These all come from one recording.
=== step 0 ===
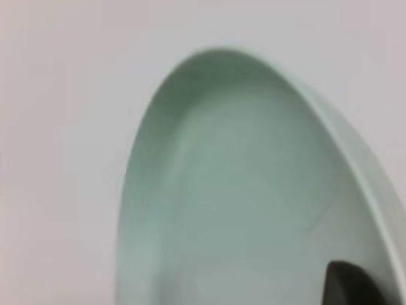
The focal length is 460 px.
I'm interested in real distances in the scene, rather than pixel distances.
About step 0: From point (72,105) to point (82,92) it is 2 cm.
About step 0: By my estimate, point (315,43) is 47 cm from the camera.
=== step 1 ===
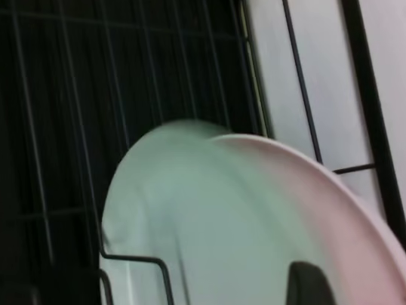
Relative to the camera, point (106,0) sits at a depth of 35 cm.
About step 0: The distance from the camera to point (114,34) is 53 cm.
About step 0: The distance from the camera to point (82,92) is 55 cm.
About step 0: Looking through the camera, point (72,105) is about 55 cm away.
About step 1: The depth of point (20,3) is 31 cm.
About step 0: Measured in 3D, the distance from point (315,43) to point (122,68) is 21 cm.
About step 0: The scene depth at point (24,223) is 61 cm.
